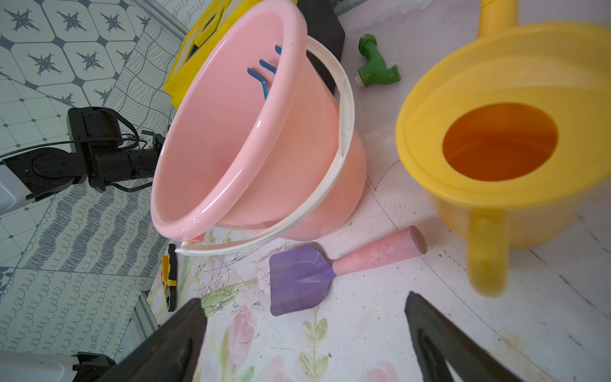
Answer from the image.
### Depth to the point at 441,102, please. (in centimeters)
12 centimeters

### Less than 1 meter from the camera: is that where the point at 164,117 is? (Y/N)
Y

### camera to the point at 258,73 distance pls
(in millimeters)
269 millimeters

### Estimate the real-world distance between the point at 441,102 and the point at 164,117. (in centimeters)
75 centimeters

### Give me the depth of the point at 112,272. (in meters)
0.59 meters

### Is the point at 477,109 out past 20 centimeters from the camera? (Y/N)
N

